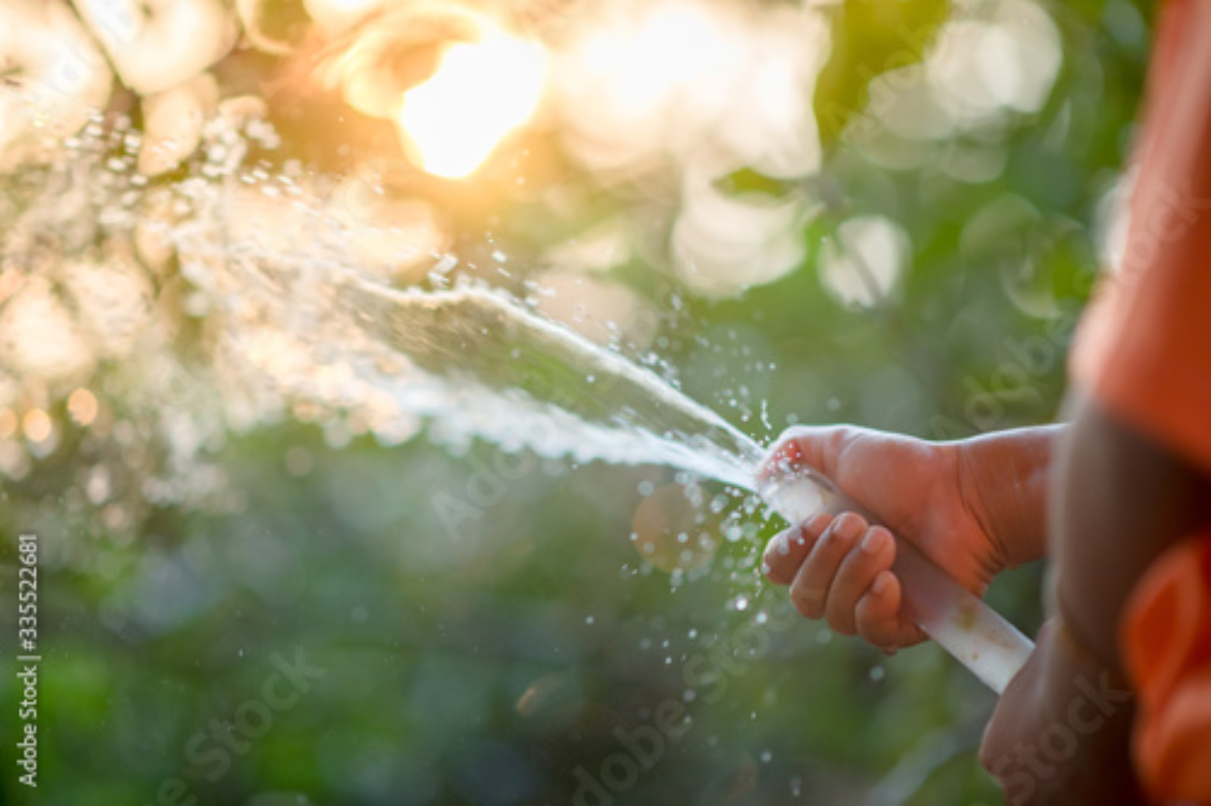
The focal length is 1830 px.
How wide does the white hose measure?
about 2.6 cm
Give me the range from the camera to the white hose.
about 88.2 cm
